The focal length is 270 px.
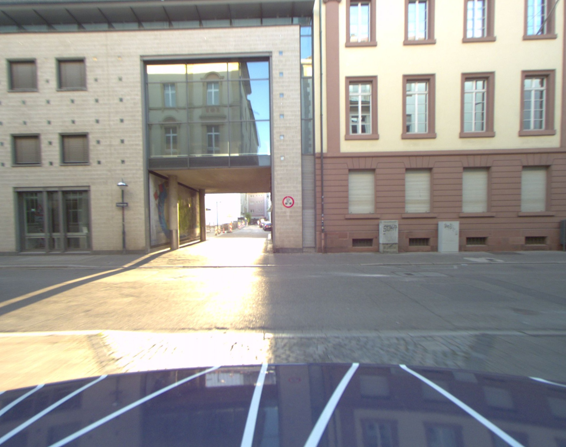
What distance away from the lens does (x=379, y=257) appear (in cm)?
1262

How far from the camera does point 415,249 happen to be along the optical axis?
13.3 metres

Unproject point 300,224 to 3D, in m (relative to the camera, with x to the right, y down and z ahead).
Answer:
(0.74, 0.05, 13.04)

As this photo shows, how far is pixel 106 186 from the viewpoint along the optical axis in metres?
12.5

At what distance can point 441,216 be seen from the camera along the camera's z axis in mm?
13306

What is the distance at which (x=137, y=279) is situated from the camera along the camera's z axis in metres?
8.55

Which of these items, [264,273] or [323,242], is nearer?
[264,273]

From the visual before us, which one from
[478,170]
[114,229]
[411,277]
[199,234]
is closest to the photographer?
[411,277]

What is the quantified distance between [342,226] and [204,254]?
7020 mm

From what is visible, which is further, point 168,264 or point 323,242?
point 323,242

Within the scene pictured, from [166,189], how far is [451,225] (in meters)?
14.9

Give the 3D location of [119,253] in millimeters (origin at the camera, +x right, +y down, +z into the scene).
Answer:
(-8146, 1485, 12639)

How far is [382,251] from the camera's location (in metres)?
12.8

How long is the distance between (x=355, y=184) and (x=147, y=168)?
10.3 m

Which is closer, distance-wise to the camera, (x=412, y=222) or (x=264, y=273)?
(x=264, y=273)

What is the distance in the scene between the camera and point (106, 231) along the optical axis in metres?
12.9

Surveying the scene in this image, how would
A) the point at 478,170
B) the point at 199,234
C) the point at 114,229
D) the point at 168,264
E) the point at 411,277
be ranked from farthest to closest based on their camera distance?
the point at 199,234
the point at 478,170
the point at 114,229
the point at 168,264
the point at 411,277

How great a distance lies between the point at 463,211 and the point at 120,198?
16.6m

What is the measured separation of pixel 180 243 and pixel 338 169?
1121 cm

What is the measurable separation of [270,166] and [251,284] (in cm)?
702

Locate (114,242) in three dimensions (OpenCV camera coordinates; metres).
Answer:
(-8.58, 0.99, 12.94)

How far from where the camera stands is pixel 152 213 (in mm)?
13353

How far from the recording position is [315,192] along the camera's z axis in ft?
42.7
